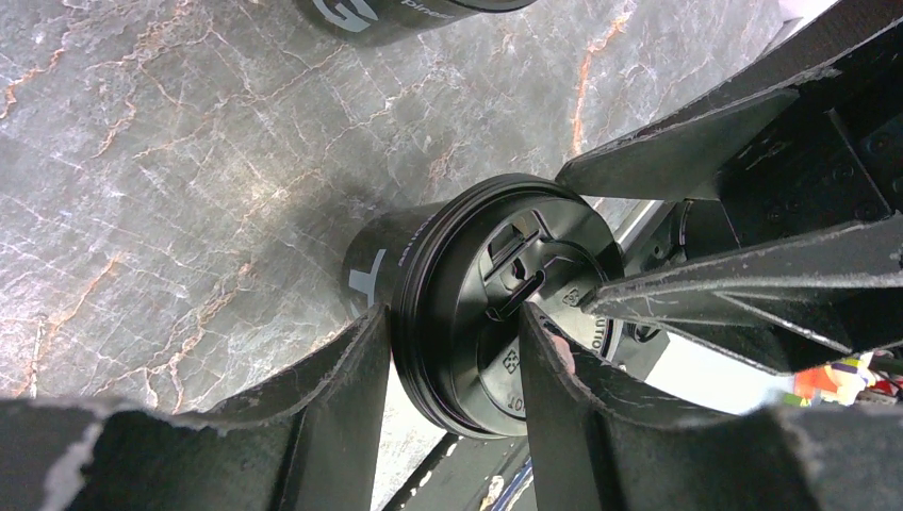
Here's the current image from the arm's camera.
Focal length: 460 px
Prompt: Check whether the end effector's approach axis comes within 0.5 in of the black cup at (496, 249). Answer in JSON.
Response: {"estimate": false}

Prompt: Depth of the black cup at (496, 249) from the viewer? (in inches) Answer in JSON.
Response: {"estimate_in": 5.2}

